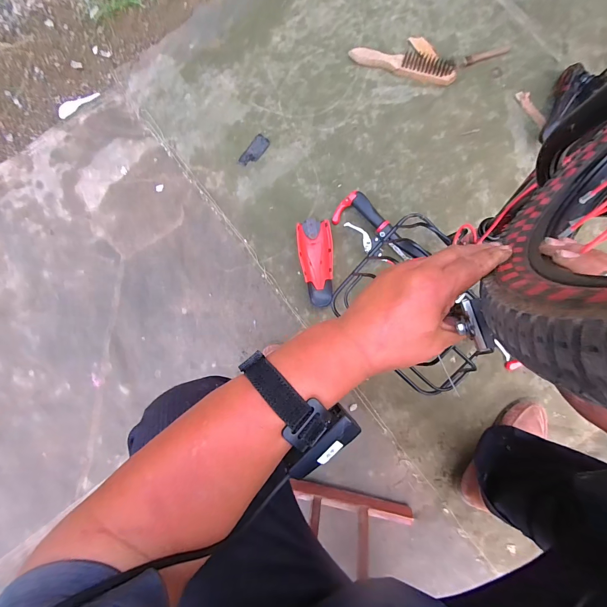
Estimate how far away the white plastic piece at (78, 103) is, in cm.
79.5
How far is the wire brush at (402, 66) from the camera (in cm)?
76.7
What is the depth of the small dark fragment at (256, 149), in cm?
76.8
